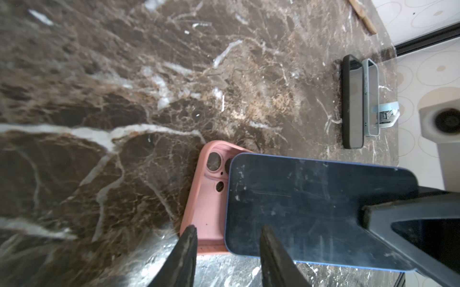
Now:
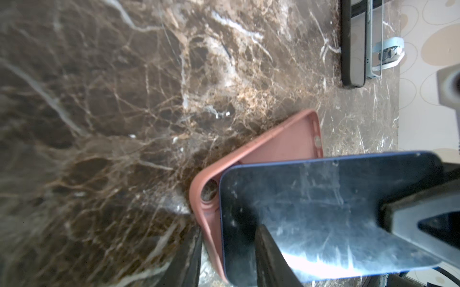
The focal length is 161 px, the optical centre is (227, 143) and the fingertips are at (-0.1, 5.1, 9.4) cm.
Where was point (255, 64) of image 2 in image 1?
[276, 149]
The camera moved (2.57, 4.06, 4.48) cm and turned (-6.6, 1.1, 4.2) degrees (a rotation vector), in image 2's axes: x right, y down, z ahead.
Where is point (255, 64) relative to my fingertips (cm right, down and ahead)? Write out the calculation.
Same point in image 1: (276, 149)
Lens distortion: small, but non-square pixels can throw off triangulation
Depth ≈ 12.6 cm
Right of the camera ≈ 2.2 cm
Down from the camera ≈ -5.8 cm
Offset = (right, down, depth) − fingertips = (2.2, -5.8, 12.6) − (-0.1, 5.1, 9.4) = (2.3, -10.9, 3.2) cm
If I closed now, would that point be between the fingertips? no
